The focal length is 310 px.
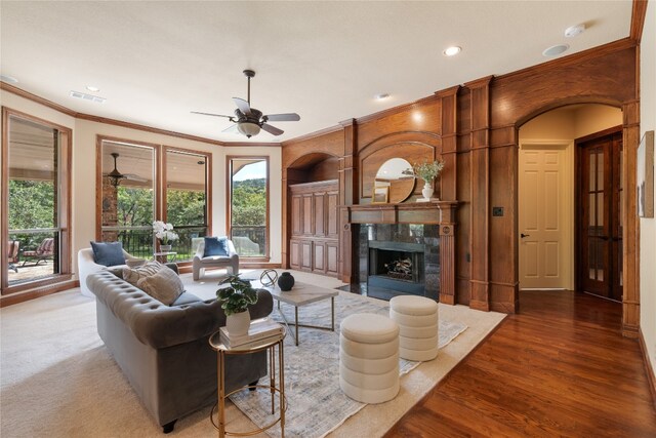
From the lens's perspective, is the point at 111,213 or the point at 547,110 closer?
the point at 547,110

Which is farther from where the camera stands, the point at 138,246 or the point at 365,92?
the point at 138,246

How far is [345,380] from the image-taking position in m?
2.18

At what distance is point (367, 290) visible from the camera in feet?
17.1

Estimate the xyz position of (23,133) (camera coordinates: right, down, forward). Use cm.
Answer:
(-468, -131, 477)

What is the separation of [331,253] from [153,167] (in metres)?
4.12

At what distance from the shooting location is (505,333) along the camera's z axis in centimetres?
332

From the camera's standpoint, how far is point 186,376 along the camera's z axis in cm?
186

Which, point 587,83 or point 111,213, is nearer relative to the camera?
point 587,83

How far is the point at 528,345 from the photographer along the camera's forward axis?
3.03 meters

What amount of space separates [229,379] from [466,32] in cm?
362

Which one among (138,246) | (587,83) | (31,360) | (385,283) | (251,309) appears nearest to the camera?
(251,309)

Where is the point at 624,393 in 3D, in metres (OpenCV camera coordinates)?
(2.12, 1.24, 2.21)

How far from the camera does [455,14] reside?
2.73 metres

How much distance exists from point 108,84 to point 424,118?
14.8ft

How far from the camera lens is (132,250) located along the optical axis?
20.4ft

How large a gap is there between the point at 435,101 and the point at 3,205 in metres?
6.33

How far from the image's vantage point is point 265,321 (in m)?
1.96

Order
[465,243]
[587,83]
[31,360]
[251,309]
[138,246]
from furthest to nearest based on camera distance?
[138,246]
[465,243]
[587,83]
[31,360]
[251,309]

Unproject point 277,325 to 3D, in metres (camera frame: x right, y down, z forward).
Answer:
(-0.31, 0.64, 1.87)

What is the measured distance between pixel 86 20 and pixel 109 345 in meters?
2.90

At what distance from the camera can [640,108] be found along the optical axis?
3.07m

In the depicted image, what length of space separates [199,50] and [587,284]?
6.42m
